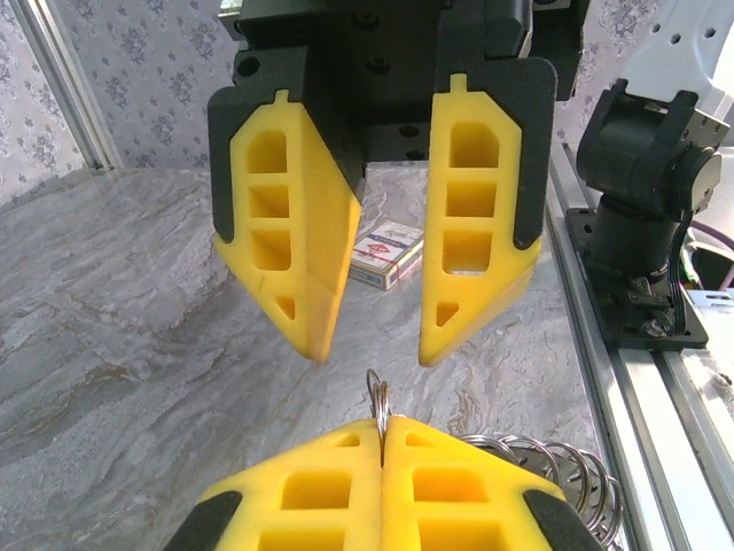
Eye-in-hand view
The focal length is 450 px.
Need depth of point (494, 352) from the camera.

33.5 centimetres.

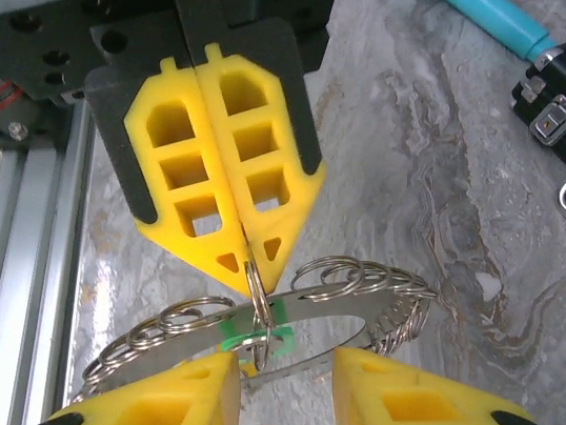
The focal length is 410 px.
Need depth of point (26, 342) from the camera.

26.1 centimetres.

